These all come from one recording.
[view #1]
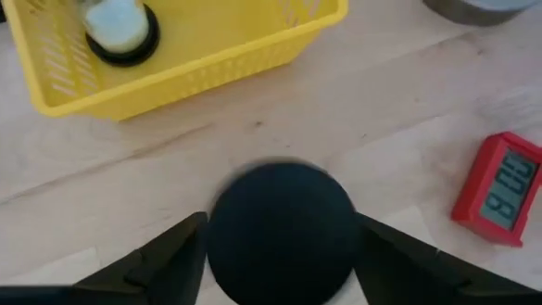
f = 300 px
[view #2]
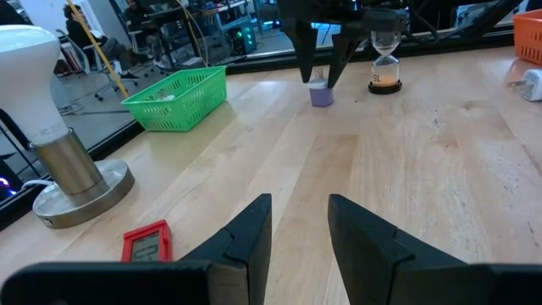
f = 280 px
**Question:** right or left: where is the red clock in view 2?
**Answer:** Left.

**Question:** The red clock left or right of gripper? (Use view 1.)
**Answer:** Right.

